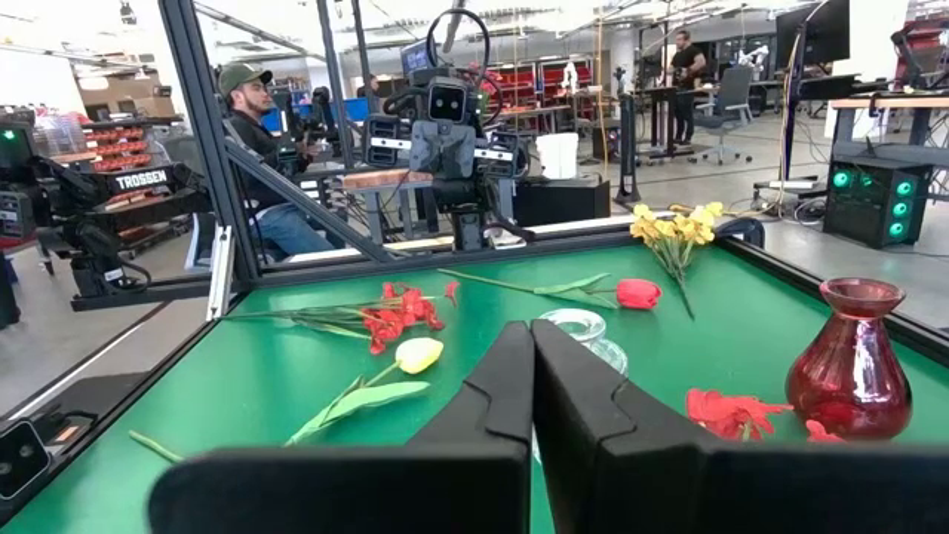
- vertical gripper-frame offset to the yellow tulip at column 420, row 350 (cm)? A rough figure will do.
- 19cm down
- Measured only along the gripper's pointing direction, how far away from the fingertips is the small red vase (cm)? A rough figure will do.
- 17cm
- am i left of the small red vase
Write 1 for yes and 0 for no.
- 1
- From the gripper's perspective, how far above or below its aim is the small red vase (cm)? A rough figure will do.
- 13cm down
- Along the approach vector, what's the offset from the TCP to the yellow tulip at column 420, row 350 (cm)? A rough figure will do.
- 32cm
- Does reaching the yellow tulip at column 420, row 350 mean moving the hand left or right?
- left
